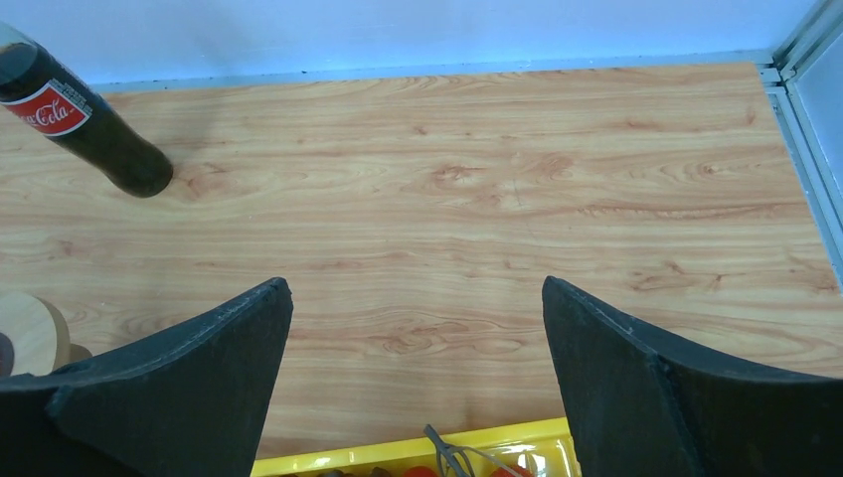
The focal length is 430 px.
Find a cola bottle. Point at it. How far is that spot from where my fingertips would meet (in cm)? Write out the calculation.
Where the fingertips would meet: pixel (400, 287), depth ≈ 14.9 cm
Cola bottle: pixel (45, 94), depth ≈ 37.2 cm
Forward = object depth - fingertip depth = 37.2 - 14.9 = 22.3 cm
Right of the fingertips ≈ -32.2 cm
Down from the fingertips ≈ -14.2 cm
Straight-line distance = √(forward² + right² + down²) = √(22.3² + (-32.2)² + (-14.2)²) = 41.7 cm
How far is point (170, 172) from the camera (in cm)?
52.5
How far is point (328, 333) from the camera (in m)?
0.42
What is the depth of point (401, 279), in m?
0.44
